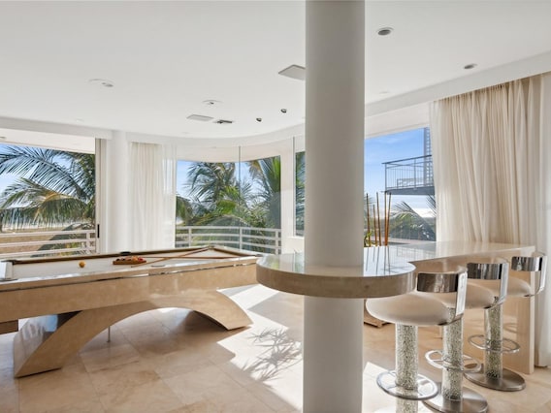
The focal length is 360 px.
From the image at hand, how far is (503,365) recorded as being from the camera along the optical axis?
3.14 metres

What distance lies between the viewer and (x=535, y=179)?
317 cm

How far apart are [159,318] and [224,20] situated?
3.34m

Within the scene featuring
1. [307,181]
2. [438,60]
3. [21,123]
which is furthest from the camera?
[21,123]

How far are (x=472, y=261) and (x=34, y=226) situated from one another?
662 centimetres

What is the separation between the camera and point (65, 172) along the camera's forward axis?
653 centimetres

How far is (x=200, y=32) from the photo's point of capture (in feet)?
8.64

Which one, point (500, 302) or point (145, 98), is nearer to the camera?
point (500, 302)

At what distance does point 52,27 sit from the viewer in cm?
251

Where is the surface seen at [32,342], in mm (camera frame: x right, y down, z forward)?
(-2041, 1144, 2936)

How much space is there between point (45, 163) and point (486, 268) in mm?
6861

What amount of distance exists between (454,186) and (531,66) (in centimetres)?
122

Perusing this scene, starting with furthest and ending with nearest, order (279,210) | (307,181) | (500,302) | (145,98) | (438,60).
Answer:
1. (279,210)
2. (145,98)
3. (438,60)
4. (500,302)
5. (307,181)

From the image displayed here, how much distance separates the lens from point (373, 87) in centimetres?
391

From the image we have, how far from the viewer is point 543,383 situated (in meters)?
2.82

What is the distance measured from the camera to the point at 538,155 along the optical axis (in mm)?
3164

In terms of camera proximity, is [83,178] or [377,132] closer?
[377,132]

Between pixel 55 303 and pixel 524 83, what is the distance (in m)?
4.31

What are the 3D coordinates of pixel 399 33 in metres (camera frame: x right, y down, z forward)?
(0.91, -1.28, 2.67)

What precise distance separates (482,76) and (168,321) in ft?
13.6

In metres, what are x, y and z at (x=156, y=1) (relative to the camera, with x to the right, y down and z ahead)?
(-0.75, -1.29, 2.22)

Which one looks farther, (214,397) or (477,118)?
(477,118)

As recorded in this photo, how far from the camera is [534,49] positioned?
9.74ft
